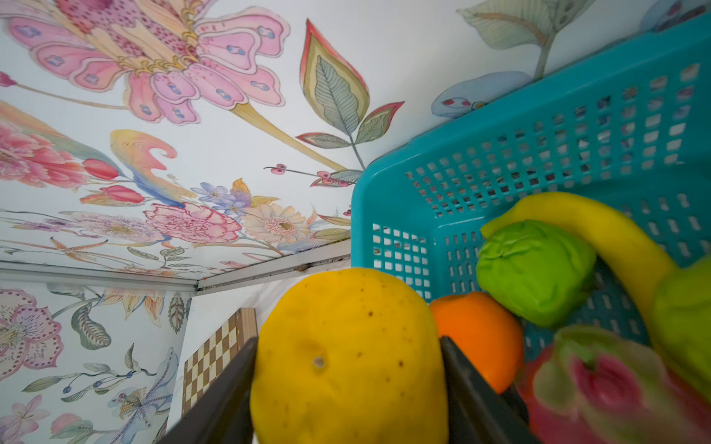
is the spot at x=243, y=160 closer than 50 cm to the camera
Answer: Yep
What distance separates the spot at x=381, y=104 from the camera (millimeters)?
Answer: 179 mm
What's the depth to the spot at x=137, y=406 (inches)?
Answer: 24 in
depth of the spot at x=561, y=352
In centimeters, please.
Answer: 13 cm
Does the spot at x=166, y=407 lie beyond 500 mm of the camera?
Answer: Yep
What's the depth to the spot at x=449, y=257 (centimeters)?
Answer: 27 cm
